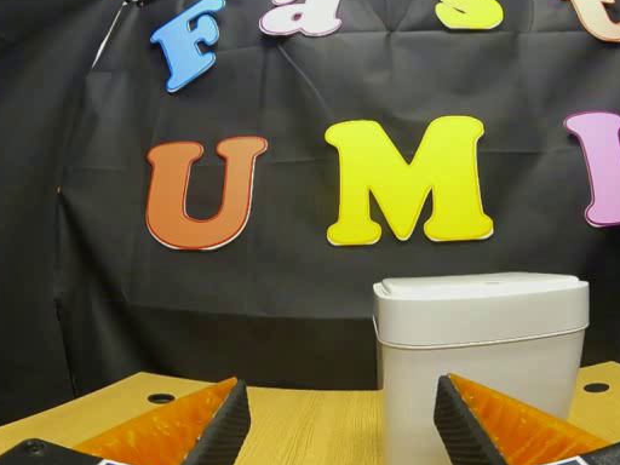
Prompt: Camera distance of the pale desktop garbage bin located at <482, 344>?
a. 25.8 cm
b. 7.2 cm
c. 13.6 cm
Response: a

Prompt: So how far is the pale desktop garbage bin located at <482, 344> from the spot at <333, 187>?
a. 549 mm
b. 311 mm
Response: a

